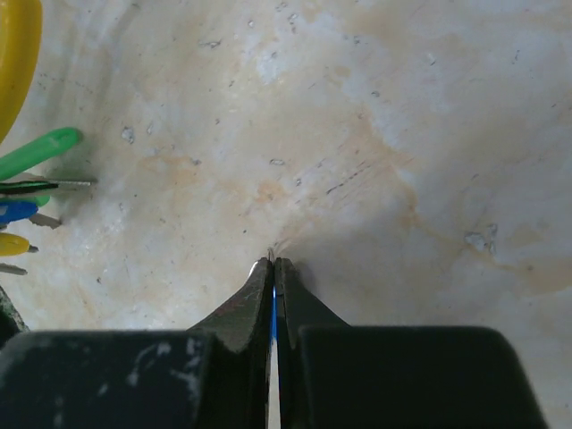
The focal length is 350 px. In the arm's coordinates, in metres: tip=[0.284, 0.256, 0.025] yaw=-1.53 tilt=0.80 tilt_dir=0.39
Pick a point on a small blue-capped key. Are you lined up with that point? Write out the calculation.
Small blue-capped key: at (12, 210)
Where the gripper would land if lowered vertically: (286, 257)
Gap right in the picture: about -0.129 m
Gap up in the picture: about 0.019 m
Picture right, in the arm's axes = (cos(yaw), sin(yaw)) = (cos(-1.53), sin(-1.53)) = (0.041, -0.999)
Picture up, in the arm's axes = (-sin(yaw), cos(yaw)) = (0.999, 0.041)
Move = gap right * picture right + gap up * picture up = -0.129 * (0.041, -0.999) + 0.019 * (0.999, 0.041) = (0.014, 0.130) m
New position = tip + move = (0.284, 0.256) + (0.014, 0.130) = (0.298, 0.386) m
Length of the move = sqrt(0.014^2 + 0.130^2) = 0.131 m
Lined up (within 0.02 m)? 0.131 >= 0.02, so no
